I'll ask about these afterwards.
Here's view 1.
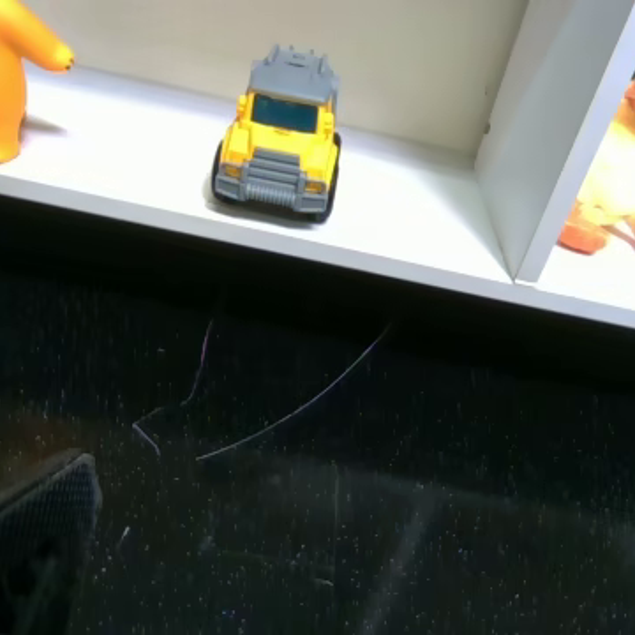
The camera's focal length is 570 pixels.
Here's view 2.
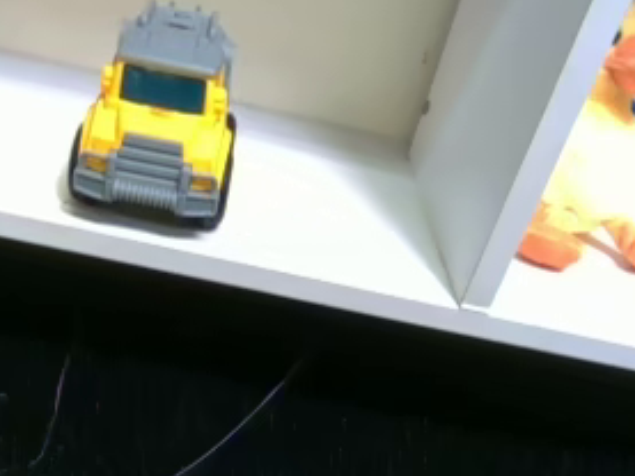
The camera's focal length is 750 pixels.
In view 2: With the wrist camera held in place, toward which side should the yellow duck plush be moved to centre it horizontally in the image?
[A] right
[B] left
[B]
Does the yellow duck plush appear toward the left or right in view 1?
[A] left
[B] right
[B]
